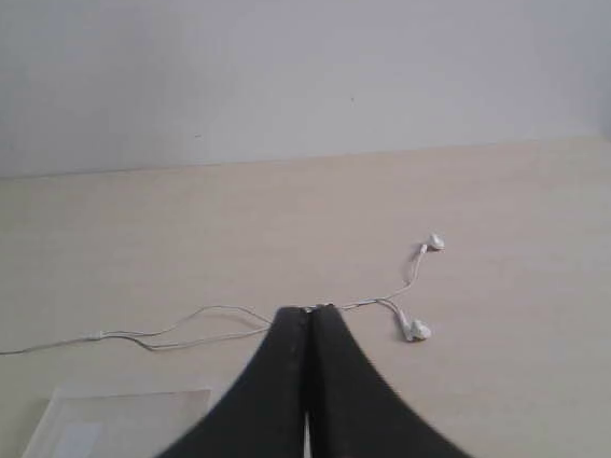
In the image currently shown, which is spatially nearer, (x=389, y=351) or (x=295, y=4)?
(x=389, y=351)

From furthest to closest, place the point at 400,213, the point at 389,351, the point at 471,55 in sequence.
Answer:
the point at 471,55, the point at 400,213, the point at 389,351

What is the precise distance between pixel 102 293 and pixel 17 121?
344 millimetres

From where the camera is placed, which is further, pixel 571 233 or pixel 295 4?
pixel 295 4

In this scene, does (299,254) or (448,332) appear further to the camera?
(299,254)

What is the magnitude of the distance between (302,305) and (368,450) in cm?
38.6

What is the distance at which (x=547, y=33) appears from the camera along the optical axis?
64.0 centimetres

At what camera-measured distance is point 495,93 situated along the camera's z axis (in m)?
0.682

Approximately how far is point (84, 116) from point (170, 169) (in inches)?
4.99

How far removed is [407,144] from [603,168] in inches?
9.29

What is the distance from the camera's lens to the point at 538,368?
14.95 inches

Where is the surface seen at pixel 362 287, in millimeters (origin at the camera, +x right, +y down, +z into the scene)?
(50, 51, 468)

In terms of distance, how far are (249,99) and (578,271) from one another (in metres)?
0.427

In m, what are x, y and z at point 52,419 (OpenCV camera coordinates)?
(-0.169, 0.127, 0.365)

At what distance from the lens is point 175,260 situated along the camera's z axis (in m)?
0.523

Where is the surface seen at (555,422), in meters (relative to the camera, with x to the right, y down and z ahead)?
(0.155, 0.120, 0.340)

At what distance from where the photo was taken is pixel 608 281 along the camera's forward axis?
45.7cm

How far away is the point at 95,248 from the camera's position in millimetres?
552

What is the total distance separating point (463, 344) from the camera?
0.403m

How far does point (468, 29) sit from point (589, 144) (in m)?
0.230

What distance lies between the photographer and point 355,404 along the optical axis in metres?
0.079

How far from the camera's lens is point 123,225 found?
1.933 ft

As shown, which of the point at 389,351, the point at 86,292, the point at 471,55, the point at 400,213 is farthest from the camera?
the point at 471,55
